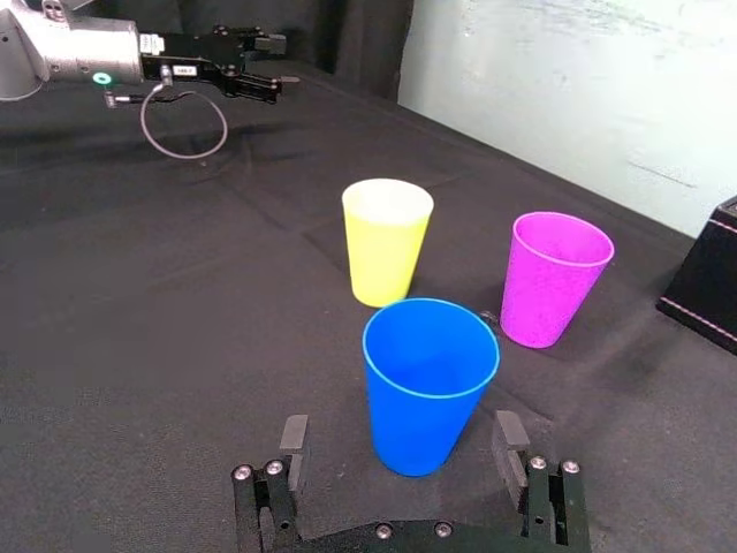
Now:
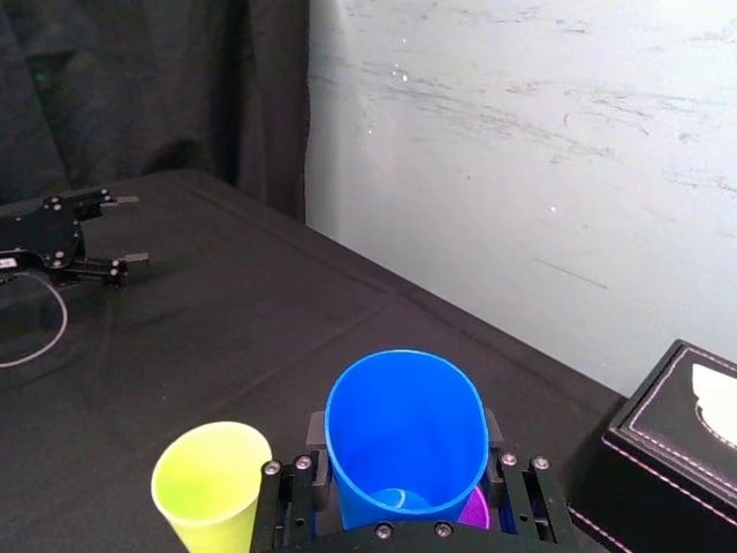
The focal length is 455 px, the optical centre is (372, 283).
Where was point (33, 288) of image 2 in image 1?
[179, 128]
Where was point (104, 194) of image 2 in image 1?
[258, 30]
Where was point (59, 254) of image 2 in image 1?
[231, 66]
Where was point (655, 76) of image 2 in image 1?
out of view
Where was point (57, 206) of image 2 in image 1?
[224, 32]
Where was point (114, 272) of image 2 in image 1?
[274, 87]
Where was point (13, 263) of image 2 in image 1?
[194, 71]
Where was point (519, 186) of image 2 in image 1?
[618, 84]
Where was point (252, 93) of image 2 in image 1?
out of view
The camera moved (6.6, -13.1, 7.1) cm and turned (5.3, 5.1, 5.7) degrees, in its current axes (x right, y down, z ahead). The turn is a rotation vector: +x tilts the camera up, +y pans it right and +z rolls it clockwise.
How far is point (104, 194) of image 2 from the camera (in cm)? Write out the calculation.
In image 1: (258, 30)
Lens distortion: small
Corrected for the turn = (258, 30) rotated by (-5.3, -5.1, -5.7) degrees = (198, 90)
Parallax in y = 90 - 194 = -104 px
Pixels from centre = 90 - 283 = -193 px
Depth = (focal length * move down - pixels from centre * move ahead) / parallax = (455 * (-13.1) - (-193) * 7.1) / (-104) = (-5960.5 - (-1370.3)) / (-104) = -4590.2 / (-104) = 44.1 cm
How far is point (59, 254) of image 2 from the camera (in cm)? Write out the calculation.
In image 1: (231, 66)
Lens distortion: small
Corrected for the turn = (231, 66) rotated by (-5.3, -5.1, -5.7) degrees = (173, 126)
Parallax in y = 126 - 254 = -128 px
Pixels from centre = 126 - 283 = -157 px
Depth = (focal length * move down - pixels from centre * move ahead) / parallax = (455 * (-13.1) - (-157) * 7.1) / (-128) = (-5960.5 - (-1114.7)) / (-128) = -4845.8 / (-128) = 37.9 cm
